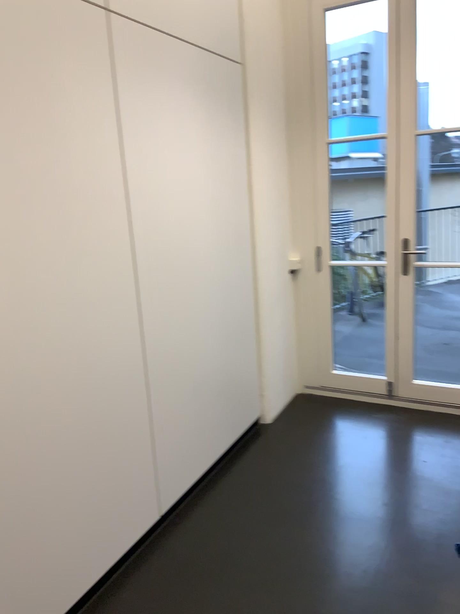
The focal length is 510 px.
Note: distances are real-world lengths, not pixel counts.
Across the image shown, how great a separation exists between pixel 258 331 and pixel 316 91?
156 centimetres

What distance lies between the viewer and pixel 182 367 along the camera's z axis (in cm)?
245

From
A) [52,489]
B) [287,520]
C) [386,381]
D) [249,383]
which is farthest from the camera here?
[386,381]

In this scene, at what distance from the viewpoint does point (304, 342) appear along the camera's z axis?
11.8 ft

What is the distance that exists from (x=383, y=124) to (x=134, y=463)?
2383mm

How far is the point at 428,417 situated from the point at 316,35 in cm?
248

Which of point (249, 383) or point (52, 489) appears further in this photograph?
point (249, 383)

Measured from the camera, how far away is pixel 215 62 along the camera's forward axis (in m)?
2.61

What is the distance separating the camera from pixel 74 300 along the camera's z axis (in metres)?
1.77

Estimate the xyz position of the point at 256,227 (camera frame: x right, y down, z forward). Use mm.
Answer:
(163, -429, 3039)

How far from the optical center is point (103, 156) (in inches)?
74.5

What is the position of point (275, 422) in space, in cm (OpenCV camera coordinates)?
(30, 78, 329)

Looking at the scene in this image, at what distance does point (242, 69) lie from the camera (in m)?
2.78

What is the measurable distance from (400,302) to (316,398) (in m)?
0.90

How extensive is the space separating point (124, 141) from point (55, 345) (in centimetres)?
84

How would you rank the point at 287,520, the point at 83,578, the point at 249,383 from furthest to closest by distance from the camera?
1. the point at 249,383
2. the point at 287,520
3. the point at 83,578

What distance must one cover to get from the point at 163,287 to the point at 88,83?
0.86 metres

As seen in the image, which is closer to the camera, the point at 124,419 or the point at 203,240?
the point at 124,419

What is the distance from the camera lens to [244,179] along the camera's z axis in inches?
115

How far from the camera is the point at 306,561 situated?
2041 mm

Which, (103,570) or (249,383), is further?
(249,383)

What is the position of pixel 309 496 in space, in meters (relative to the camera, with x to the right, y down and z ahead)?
(0.39, 0.94, 2.47)

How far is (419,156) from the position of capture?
10.0ft
